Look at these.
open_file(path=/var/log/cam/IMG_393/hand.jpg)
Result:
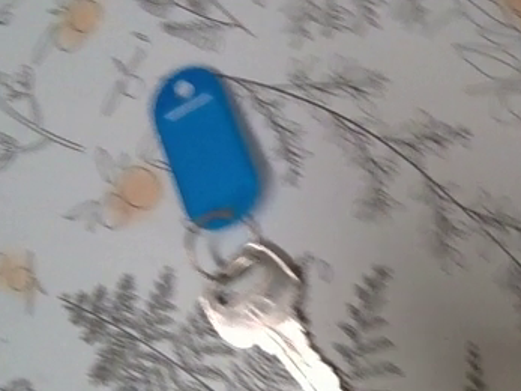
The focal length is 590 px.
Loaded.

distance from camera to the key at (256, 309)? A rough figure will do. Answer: 153 millimeters
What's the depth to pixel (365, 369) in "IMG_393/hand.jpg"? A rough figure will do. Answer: 141 millimeters
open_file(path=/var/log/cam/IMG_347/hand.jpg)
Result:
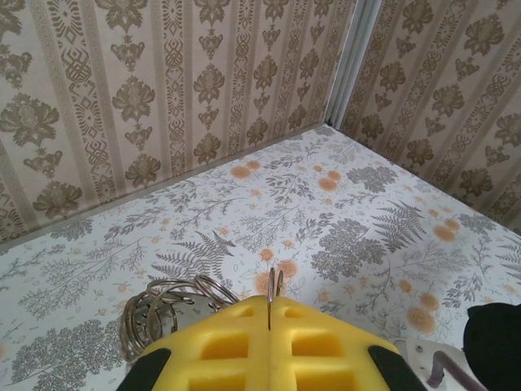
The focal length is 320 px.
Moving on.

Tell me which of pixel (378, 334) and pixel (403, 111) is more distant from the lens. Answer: pixel (403, 111)
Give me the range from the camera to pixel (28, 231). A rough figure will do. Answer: 488 millimeters
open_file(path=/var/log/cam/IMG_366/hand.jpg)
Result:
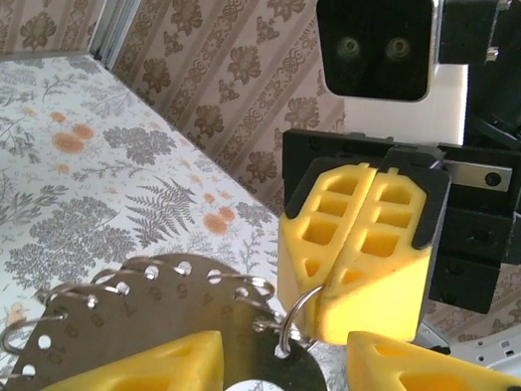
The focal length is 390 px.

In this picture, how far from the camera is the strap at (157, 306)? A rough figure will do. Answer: 106 millimeters
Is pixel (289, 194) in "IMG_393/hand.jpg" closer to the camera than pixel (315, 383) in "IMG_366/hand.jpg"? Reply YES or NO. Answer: NO
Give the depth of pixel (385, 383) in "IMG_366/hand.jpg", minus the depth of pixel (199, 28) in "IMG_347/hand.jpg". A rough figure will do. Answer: -434 millimeters
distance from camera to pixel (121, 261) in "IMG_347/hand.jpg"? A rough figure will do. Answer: 453 millimeters
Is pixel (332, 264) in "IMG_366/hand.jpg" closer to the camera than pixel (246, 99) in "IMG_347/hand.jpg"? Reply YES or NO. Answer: YES
